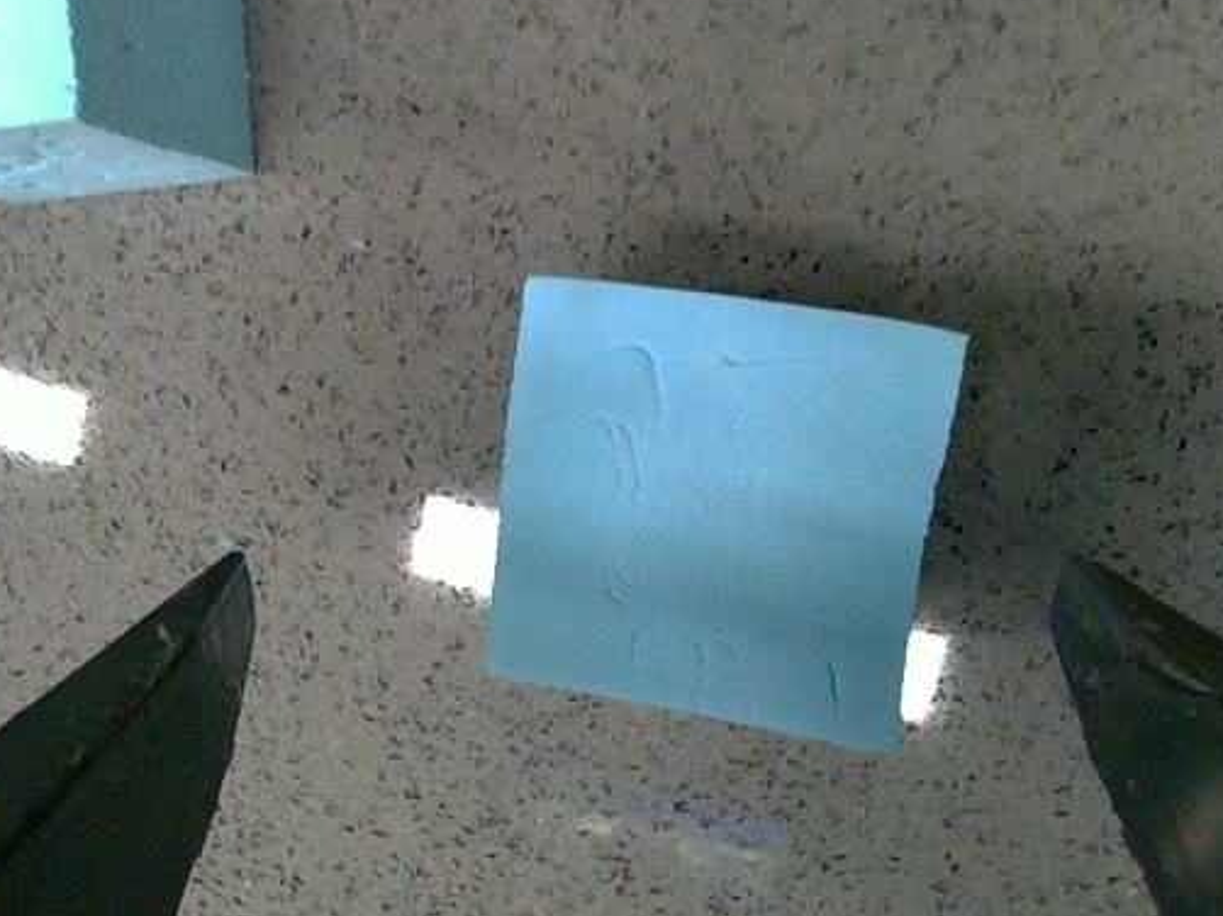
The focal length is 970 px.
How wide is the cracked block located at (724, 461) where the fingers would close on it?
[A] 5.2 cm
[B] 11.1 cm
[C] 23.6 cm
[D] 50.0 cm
[A] 5.2 cm

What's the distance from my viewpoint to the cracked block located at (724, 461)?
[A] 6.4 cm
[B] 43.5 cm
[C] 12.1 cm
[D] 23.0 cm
[C] 12.1 cm

